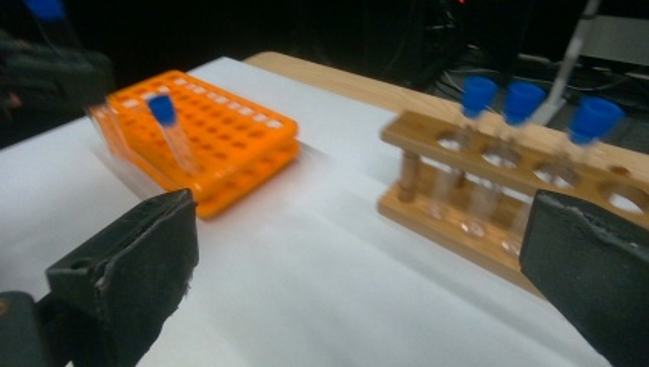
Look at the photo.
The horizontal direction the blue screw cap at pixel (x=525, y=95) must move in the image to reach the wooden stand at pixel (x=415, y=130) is left.
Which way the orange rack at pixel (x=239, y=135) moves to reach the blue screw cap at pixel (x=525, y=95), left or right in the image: right.
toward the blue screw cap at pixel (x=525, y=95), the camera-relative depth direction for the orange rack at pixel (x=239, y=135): closer
